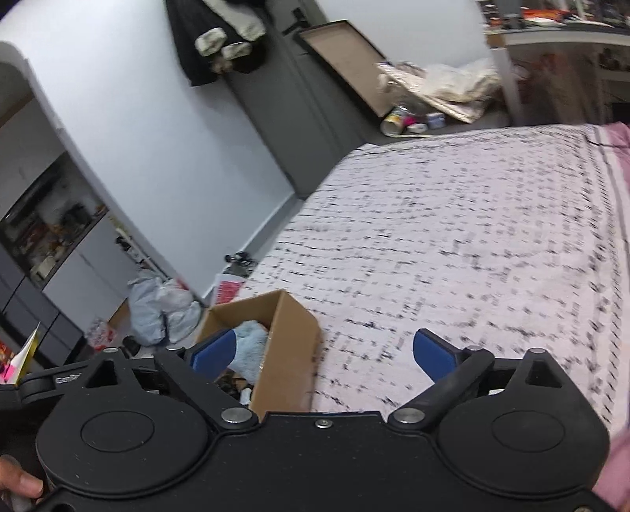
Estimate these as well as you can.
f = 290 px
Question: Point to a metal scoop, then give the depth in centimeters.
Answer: The camera can't see the metal scoop from here.

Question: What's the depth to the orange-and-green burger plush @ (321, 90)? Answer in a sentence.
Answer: I'd need a view that shows the orange-and-green burger plush, and this one doesn't.

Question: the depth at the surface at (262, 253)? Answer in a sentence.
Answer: It's about 162.7 cm away.

